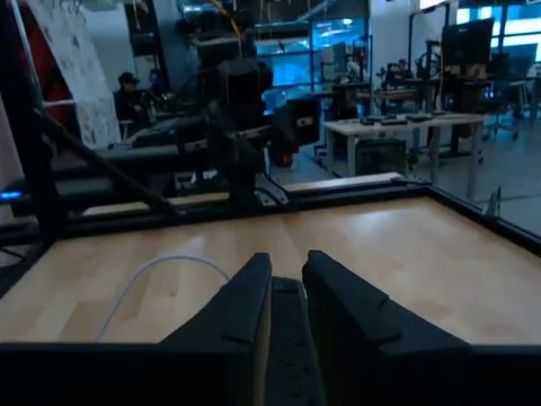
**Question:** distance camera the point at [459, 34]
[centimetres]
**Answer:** 377.5 centimetres

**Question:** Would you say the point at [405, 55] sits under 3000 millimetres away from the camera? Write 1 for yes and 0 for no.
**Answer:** 0

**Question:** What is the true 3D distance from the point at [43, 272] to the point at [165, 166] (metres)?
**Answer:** 0.467 metres

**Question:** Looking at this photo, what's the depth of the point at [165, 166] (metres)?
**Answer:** 0.950 metres

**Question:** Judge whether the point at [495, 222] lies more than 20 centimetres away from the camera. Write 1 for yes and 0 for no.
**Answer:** 1

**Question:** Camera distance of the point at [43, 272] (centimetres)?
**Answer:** 53.5 centimetres

